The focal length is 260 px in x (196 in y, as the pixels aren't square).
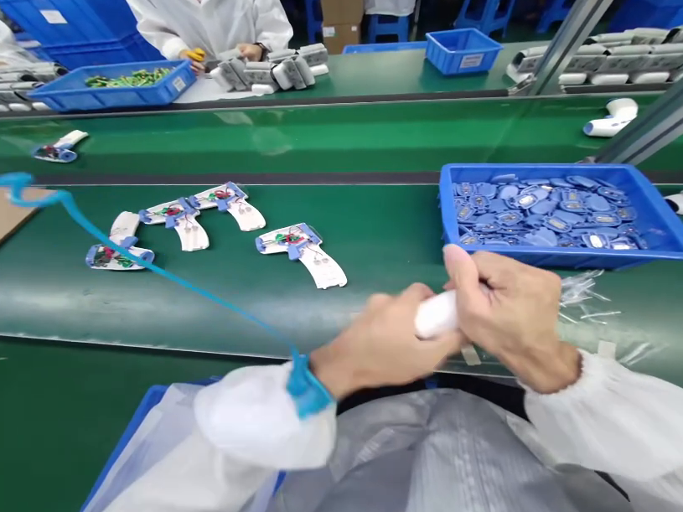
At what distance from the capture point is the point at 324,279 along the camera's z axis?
0.354 meters

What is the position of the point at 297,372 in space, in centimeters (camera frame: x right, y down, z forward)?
(-3.3, 11.6, 21.0)

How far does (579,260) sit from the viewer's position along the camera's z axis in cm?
32.1

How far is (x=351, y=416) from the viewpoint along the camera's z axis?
0.425 m

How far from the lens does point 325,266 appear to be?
1.191 feet

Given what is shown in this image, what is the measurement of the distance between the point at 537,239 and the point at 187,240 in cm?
49.2

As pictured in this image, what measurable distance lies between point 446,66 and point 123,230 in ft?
2.814

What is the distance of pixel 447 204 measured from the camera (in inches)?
12.89

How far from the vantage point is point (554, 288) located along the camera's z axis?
0.620 ft

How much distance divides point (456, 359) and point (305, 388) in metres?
0.187

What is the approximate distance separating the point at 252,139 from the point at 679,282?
4.458 ft

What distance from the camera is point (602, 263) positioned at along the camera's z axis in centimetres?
32.2

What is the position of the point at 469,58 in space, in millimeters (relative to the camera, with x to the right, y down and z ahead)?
(307, -624, 560)

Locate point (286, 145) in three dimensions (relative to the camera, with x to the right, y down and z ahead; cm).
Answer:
(-25.0, -67.5, 114.1)

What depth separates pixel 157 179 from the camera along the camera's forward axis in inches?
40.54

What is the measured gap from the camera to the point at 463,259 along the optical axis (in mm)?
209
